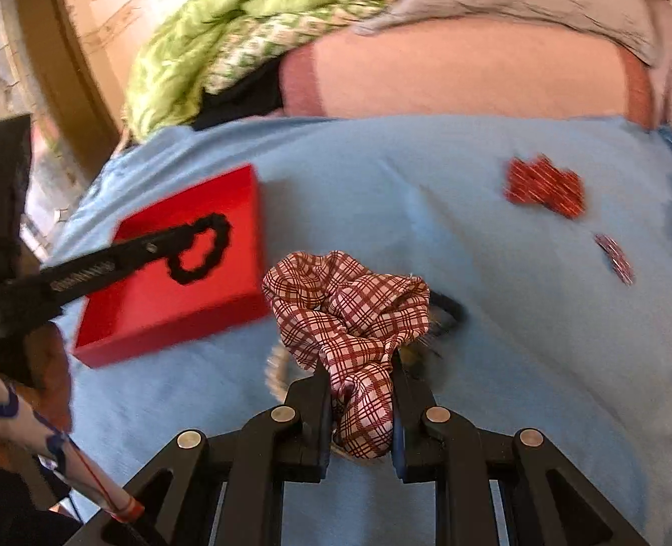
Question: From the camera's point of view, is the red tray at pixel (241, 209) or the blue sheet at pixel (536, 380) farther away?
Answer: red tray

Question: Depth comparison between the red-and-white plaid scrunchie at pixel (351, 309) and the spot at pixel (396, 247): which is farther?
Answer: spot at pixel (396, 247)

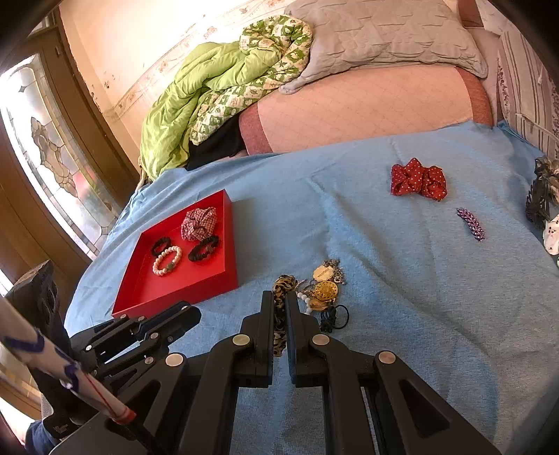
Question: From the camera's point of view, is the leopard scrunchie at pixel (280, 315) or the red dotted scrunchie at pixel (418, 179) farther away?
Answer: red dotted scrunchie

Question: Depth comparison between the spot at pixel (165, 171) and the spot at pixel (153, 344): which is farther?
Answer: spot at pixel (165, 171)

